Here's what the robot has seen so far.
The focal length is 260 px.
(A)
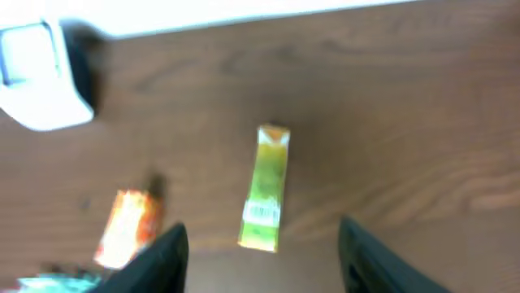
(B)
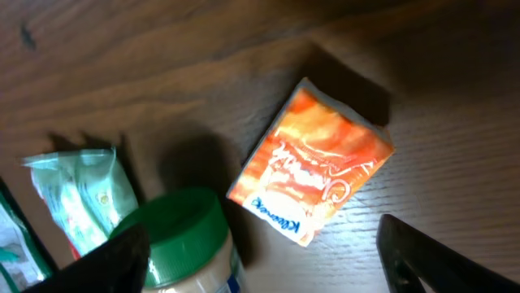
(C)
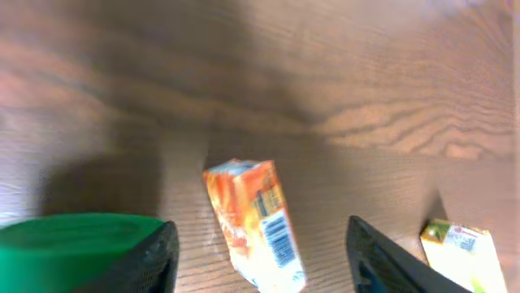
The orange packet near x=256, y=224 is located 3.9 cm from the end effector's fingertips.
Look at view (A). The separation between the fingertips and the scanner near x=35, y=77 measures 38.4 cm.
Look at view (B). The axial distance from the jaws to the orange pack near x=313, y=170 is 3.7 cm.
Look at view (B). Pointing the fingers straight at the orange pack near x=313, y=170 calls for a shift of 2.6 cm right and 0.9 cm up.
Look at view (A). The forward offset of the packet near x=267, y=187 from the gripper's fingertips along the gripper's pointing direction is 16.8 cm.
